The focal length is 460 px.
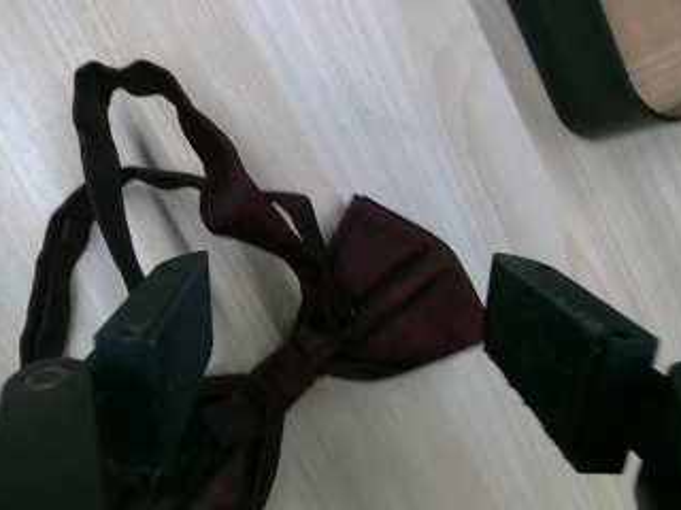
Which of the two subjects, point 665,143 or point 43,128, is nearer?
point 43,128

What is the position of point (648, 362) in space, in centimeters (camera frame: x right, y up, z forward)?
(4.4, -1.5, 6.9)

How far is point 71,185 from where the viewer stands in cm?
13.0

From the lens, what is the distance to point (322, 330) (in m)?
0.141

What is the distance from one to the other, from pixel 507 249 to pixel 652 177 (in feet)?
0.217

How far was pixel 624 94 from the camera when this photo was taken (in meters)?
0.143

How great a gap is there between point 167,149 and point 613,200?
0.518ft

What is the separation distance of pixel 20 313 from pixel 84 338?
0.063 feet

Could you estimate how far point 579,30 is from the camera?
0.147 meters

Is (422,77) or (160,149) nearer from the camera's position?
(160,149)

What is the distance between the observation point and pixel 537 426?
16.9 centimetres

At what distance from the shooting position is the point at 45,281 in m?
0.128

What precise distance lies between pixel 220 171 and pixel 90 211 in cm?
4.0

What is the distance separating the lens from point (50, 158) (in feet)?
0.421

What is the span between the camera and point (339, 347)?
0.141 meters

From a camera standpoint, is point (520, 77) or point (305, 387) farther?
point (520, 77)

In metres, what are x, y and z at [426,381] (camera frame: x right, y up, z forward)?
(0.029, -0.043, 0.158)

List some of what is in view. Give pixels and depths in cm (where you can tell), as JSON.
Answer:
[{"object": "dark red bow tie", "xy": [401, 287]}, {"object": "thin looped strap", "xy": [107, 192], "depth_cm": 12.9}]
